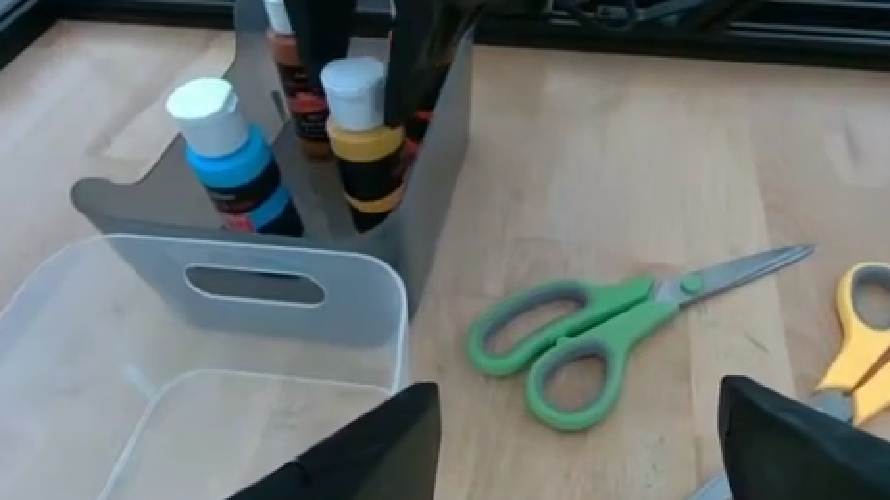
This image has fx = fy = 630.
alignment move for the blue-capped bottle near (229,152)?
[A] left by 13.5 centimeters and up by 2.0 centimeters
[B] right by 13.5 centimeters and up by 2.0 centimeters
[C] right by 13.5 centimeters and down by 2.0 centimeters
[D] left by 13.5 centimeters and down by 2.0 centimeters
[A] left by 13.5 centimeters and up by 2.0 centimeters

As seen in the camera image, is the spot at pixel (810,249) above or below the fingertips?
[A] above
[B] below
[A] above

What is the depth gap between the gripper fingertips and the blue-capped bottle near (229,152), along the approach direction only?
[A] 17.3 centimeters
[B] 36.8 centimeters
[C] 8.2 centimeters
[A] 17.3 centimeters

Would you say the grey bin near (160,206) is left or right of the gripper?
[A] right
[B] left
[B] left

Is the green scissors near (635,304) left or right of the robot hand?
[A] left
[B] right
[B] right

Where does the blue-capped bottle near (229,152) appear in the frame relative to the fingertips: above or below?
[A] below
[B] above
[B] above

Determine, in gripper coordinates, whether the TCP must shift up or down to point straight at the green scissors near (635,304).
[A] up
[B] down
[B] down

